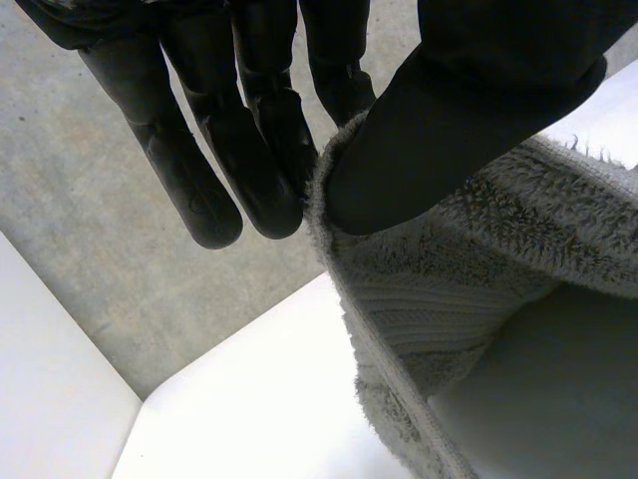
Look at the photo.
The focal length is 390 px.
Operator: Between point [624, 111] and point [260, 372], what's the distance in inches?
Robot: approx. 28.4 inches
Operator: Quick one: depth of point [41, 270] in inches?
Robot: approx. 24.3 inches
Operator: Guess how far point [134, 241] is from the lens. Use inches.
Robot: approx. 25.4 inches
Operator: Farther one, point [624, 111] or point [11, 309]?
Robot: point [624, 111]
Operator: Estimate the real-world distance between point [23, 106] and point [134, 241]. Use inches.
Robot: approx. 10.1 inches
Operator: Let me know the depth of point [23, 106]. Use inches.
Robot: approx. 23.2 inches
Operator: How far does the camera sit from point [260, 372] in inches?
Robot: approx. 21.1 inches
Operator: depth of point [26, 246]
Use inches.
Robot: approx. 24.0 inches
